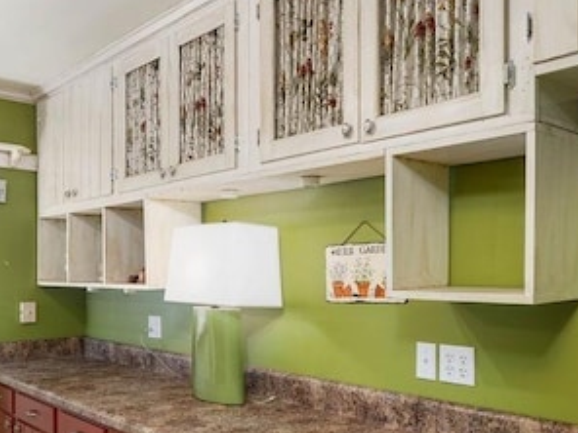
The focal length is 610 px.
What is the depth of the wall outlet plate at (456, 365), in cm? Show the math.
Opposite edges: (456, 345), (456, 384)
True size ~ 11.9 cm
Apparent size = 384 - 345 = 39 px
Distance from the camera = focal length * true size / apparent size = 610 * 11.9 / 39 = 186.1 cm
